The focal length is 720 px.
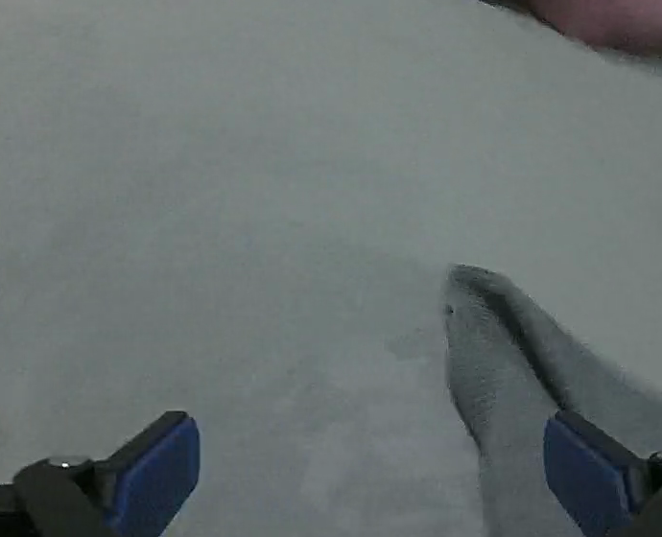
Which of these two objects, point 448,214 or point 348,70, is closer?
point 448,214

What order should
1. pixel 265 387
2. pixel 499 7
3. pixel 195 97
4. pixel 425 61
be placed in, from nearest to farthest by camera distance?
pixel 265 387, pixel 195 97, pixel 425 61, pixel 499 7

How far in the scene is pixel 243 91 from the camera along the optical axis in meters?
0.404

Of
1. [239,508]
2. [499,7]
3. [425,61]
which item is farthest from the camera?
[499,7]

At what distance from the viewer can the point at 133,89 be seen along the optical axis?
15.45 inches

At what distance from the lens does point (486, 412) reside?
240 millimetres

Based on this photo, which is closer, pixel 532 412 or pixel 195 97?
pixel 532 412

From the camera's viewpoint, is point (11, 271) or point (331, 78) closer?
point (11, 271)

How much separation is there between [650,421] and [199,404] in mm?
165

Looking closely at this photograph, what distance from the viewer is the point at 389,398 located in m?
0.247

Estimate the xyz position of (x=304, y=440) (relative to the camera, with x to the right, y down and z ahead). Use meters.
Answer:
(-0.009, 0.055, 0.228)

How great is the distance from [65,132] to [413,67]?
0.751ft

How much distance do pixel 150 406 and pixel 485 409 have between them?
0.113 meters

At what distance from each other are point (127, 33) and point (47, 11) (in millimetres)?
78

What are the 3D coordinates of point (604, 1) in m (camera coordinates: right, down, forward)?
(0.226, -0.223, 0.540)

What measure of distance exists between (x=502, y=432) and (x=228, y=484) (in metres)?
0.092

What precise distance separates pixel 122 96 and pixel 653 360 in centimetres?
30.5

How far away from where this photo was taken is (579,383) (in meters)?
0.257

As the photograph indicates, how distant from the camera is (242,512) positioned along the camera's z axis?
0.672ft

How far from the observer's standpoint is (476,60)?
1.576 ft

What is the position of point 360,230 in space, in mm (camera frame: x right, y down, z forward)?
(13, -17, 315)

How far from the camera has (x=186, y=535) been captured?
0.197 m

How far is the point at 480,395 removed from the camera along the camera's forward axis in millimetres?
246
